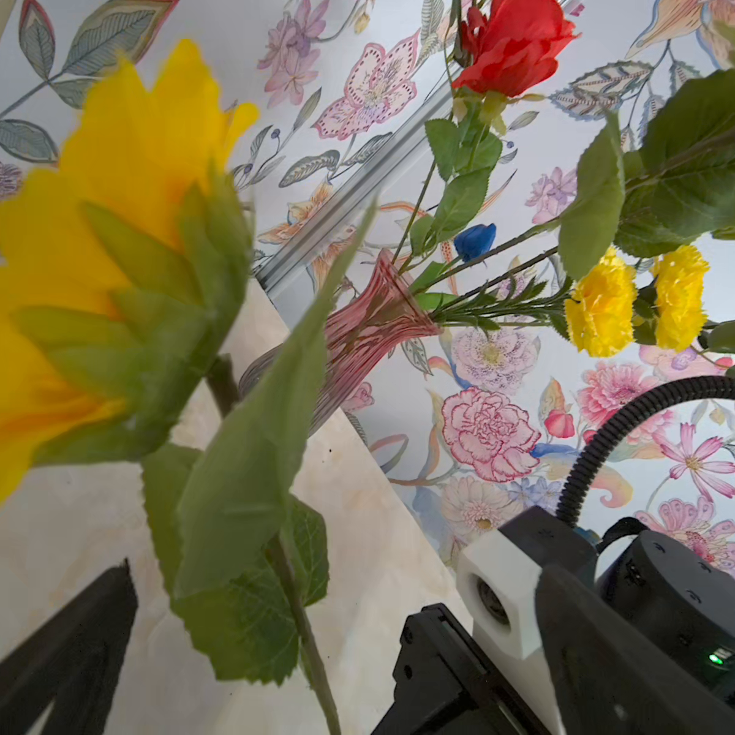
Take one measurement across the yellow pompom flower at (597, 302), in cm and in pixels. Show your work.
Physical span: about 4.6 cm
Opposite edges: (564, 302), (633, 302)
Span in pixels = 633 - 564 = 69 px
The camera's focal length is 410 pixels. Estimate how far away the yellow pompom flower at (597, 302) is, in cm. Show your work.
Distance from the camera = focal length * physical span / span in pixels = 410 * 4.6 / 69 = 27.3 cm
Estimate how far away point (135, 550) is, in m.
0.274
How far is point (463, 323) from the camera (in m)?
0.383
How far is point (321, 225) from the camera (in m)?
0.682
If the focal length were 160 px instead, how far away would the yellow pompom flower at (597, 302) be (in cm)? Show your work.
Distance from the camera = focal length * physical span / span in pixels = 160 * 4.6 / 69 = 10.7 cm
